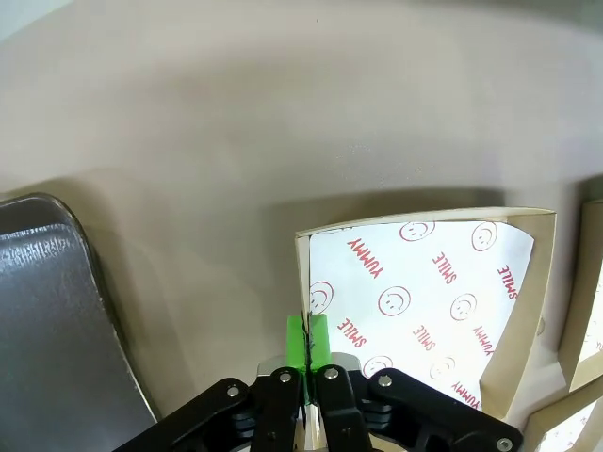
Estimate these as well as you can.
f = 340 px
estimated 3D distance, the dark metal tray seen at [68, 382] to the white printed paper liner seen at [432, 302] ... 9.5 in
